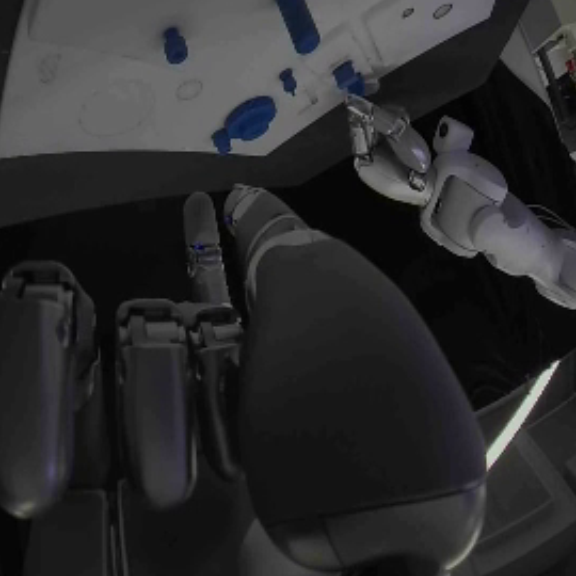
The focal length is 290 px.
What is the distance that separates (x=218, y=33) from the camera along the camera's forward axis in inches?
5.91

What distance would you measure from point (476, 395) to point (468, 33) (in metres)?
1.225

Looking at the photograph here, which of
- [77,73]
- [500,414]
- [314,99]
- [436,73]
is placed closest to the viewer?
[77,73]

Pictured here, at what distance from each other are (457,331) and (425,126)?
687mm

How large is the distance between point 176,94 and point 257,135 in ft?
0.401

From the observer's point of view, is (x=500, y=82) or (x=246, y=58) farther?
(x=500, y=82)

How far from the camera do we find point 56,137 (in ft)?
0.548

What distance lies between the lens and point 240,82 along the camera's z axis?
0.236 metres

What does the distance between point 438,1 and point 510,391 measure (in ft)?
4.640

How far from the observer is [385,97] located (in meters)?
0.437

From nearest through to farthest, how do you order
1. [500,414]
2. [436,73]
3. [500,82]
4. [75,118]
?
[75,118] → [436,73] → [500,82] → [500,414]

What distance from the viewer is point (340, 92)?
0.355m

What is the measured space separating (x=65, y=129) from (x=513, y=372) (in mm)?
1567

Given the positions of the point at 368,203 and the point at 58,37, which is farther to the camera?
the point at 368,203

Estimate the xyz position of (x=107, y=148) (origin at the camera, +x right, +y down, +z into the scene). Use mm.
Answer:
(-170, -106, 224)

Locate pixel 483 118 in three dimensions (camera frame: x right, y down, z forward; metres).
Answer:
(0.881, -0.588, 1.025)

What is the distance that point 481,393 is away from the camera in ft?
3.653

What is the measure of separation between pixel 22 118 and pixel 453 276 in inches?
48.72

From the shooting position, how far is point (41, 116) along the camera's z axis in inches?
5.45

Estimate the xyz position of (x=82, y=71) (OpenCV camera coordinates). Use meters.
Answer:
(-0.129, -0.110, 0.130)

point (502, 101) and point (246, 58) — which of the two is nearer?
point (246, 58)

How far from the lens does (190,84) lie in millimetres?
206

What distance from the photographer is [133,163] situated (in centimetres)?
27.9
